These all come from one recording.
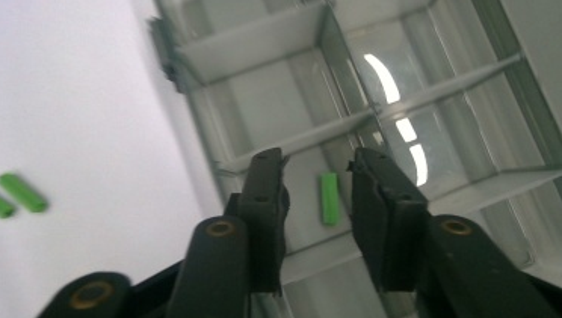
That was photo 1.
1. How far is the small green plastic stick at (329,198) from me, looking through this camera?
Roughly 15.8 cm.
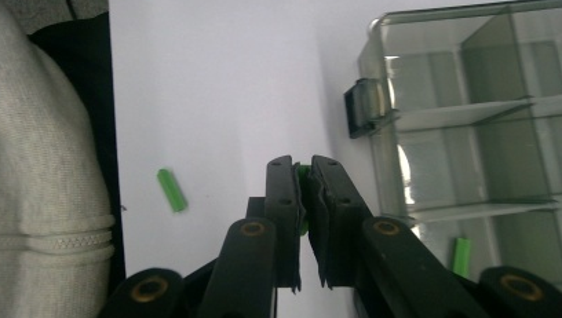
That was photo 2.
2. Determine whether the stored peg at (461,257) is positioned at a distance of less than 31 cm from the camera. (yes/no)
Yes.
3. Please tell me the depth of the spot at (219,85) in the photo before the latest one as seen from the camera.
Roughly 16.7 cm.
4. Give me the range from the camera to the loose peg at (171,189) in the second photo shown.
Roughly 16.5 cm.
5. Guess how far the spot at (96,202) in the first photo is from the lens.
Roughly 16.4 cm.
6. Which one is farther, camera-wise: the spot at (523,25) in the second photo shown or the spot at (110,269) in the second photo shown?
The spot at (110,269) in the second photo shown.
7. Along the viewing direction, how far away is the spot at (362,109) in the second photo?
Roughly 15.1 cm.
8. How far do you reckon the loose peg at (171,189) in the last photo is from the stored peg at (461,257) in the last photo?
Roughly 16.5 cm.
